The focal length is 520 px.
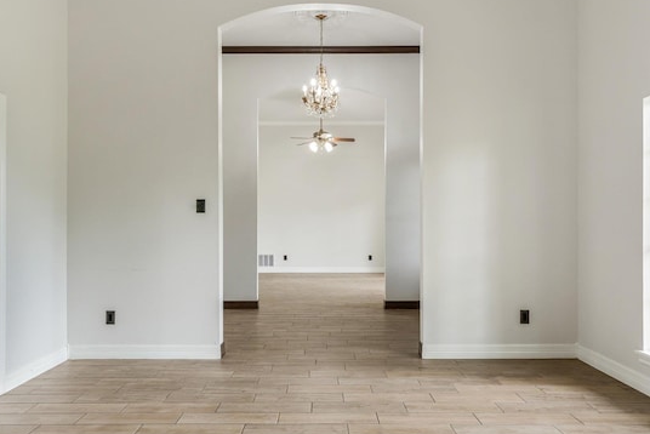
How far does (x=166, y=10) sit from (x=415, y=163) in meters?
4.16

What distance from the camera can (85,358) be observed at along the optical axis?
4689mm

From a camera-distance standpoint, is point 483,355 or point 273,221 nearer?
point 483,355

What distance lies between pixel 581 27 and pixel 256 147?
4.59m

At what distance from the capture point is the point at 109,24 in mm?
4724

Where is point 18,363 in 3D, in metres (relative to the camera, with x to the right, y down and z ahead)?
(-2.34, 1.12, 3.97)

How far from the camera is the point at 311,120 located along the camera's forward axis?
504 inches

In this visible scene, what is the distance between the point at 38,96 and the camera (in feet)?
14.0

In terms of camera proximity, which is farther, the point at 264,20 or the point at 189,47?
the point at 264,20

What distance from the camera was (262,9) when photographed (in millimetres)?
4707

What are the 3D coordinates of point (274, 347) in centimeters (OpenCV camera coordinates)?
(-50, 130, 518)

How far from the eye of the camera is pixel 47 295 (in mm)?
4388

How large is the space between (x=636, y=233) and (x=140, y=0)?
454cm

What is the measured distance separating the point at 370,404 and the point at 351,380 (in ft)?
1.84

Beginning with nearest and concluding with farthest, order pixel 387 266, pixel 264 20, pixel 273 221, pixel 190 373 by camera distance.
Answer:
pixel 190 373, pixel 264 20, pixel 387 266, pixel 273 221

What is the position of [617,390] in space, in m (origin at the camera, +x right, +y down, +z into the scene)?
(2.12, 1.26, 3.78)

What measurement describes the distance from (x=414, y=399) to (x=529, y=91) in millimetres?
2888

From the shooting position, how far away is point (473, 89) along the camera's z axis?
4707 millimetres

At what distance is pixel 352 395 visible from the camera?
3.71m

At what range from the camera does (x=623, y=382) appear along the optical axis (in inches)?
156

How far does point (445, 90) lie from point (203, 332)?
309 cm

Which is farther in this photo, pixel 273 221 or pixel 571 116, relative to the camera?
pixel 273 221

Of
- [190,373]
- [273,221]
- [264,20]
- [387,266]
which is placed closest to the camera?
[190,373]
